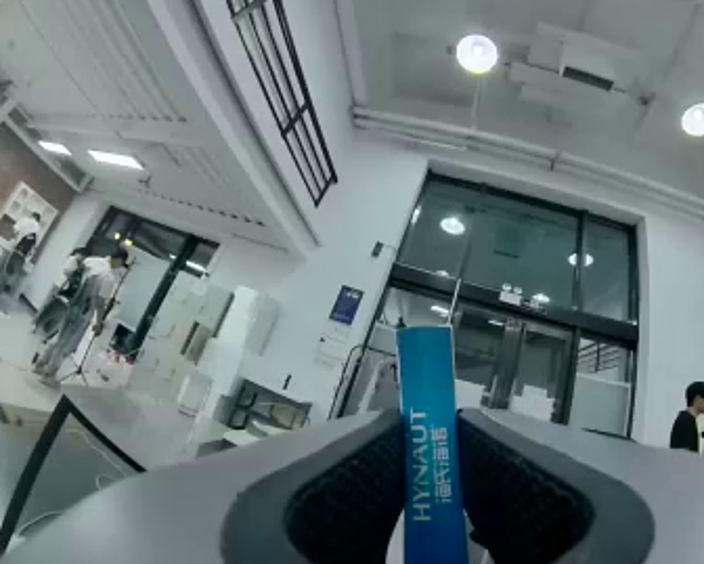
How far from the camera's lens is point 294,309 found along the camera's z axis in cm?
385.5

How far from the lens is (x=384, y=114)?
13.978 feet

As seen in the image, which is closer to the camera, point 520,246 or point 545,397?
point 545,397

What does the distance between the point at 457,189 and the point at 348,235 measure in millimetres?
1860

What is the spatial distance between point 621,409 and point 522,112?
4545 mm

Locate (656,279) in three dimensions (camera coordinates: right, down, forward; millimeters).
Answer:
(3974, 49, 2956)

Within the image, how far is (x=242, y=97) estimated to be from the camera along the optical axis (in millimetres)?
2140

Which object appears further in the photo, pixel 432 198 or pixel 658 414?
pixel 432 198

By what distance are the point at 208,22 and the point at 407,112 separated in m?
3.800

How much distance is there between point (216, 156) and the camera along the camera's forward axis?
2.491m

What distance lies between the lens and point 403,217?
408.2cm

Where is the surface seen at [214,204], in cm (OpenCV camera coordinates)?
(-192.9, -103.9, 432.7)

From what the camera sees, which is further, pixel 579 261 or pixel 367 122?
pixel 367 122

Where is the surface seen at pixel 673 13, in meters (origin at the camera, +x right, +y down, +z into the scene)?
(3.460, -3.110, 1.638)

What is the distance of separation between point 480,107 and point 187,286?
4.916 m

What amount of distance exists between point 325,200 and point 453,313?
2317mm

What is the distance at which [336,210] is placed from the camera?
4.276m

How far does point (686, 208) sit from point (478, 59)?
383.3cm

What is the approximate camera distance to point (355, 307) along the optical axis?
3.721 meters

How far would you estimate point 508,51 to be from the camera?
10.848ft

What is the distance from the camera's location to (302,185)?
3275mm
